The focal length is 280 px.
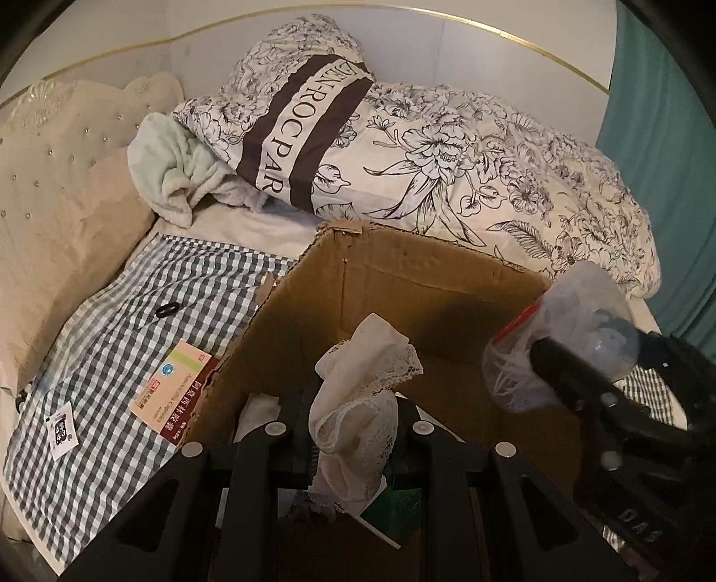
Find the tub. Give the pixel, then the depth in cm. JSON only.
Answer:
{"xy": [581, 323], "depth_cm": 8.4}

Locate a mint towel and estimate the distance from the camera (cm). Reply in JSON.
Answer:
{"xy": [179, 170], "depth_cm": 42.4}

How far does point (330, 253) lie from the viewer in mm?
222

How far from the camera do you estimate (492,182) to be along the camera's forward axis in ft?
1.157

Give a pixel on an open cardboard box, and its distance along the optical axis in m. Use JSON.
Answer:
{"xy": [402, 287], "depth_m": 0.250}

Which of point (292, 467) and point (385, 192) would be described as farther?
point (385, 192)

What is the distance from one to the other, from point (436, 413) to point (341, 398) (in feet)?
0.721

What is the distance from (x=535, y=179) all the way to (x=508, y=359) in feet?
1.380

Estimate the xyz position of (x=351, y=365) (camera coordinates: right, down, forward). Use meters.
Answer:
(0.002, 0.018, 0.086)

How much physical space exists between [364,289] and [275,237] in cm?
25.4

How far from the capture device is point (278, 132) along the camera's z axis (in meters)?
0.335

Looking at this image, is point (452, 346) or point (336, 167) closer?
point (452, 346)

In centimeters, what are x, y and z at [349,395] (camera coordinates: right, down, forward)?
(0.1, 2.7, 8.3)

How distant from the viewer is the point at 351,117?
1.098ft

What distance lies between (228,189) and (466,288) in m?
0.461

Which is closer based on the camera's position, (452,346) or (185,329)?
(452,346)

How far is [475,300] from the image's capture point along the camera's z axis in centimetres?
23.1

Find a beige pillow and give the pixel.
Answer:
[67,233]

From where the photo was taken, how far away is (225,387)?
127mm

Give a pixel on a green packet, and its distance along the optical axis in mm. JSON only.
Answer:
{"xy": [398, 515], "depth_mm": 135}

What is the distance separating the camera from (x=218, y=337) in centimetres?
30.4

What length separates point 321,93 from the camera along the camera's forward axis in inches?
12.63

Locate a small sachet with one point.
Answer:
(62, 430)
